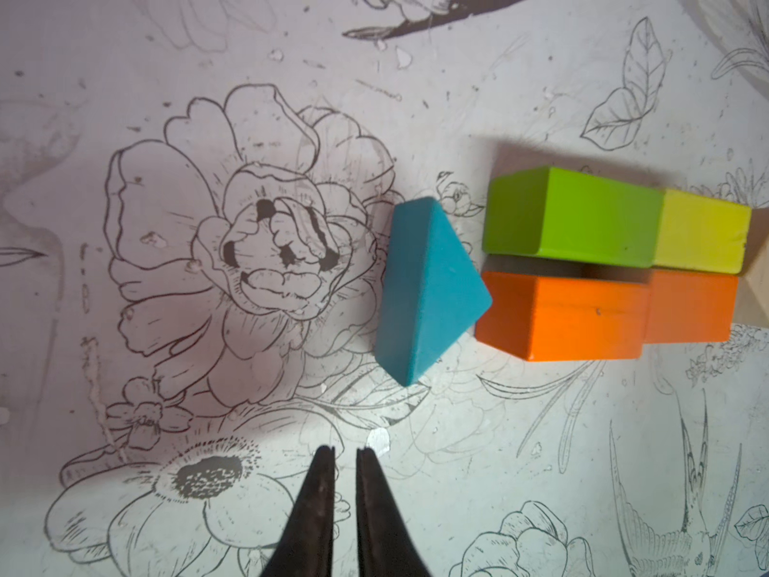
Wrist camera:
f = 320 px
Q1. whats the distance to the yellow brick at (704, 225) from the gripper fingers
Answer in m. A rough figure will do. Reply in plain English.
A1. About 0.18 m from the yellow brick at (704, 225).

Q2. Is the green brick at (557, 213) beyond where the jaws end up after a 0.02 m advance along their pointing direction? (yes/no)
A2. Yes.

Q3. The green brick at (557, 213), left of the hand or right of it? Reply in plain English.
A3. I'd say right.

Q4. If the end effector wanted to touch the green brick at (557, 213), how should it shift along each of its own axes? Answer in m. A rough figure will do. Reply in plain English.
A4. Move the gripper 0.07 m right, 0.06 m up and 0.05 m forward.

